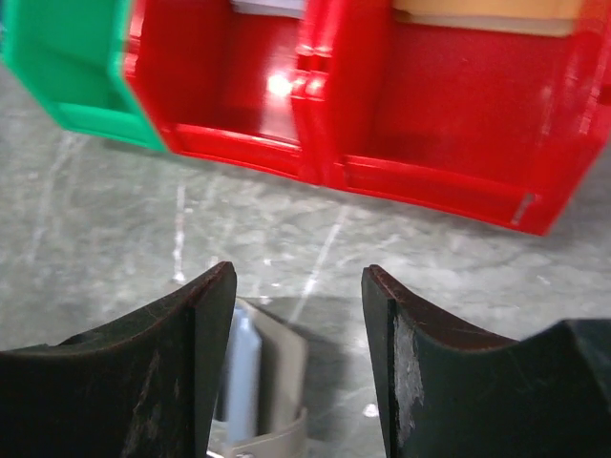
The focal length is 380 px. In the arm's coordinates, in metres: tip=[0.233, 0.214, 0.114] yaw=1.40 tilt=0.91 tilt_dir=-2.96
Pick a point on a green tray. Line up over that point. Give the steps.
Green tray: at (62, 47)
Where the gripper would land: (374, 245)
Gap right in the picture ~ -0.219 m
Gap up in the picture ~ 0.143 m
Picture right, in the arm's axes = (cos(yaw), sin(yaw)) = (cos(1.40), sin(1.40)) = (0.170, 0.985)
Picture up, in the arm's axes = (-sin(yaw), cos(yaw)) = (-0.985, 0.170)
Move = gap right * picture right + gap up * picture up = -0.219 * (0.170, 0.985) + 0.143 * (-0.985, 0.170) = (-0.178, -0.191) m
Goal = tip + move = (0.233, 0.214) + (-0.178, -0.191) = (0.055, 0.023) m
Length of the move = sqrt((-0.178)**2 + (-0.191)**2) = 0.261 m
Lined up to begin with (within 0.02 m)? 0.261 >= 0.02, so no
